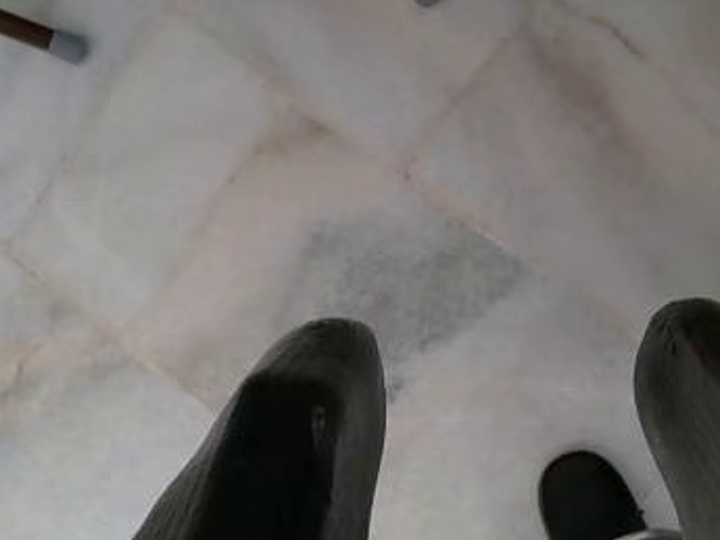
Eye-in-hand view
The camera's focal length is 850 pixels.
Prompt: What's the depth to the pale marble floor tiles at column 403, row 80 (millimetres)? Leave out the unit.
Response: 748

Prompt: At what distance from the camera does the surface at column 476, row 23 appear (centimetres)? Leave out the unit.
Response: 74.3

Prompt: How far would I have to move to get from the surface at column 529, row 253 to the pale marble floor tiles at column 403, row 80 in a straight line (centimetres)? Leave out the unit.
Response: 19.2

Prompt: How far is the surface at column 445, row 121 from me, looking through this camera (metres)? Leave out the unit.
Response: 0.732

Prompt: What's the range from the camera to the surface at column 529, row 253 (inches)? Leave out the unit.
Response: 27.3

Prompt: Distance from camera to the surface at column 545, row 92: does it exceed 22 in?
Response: yes

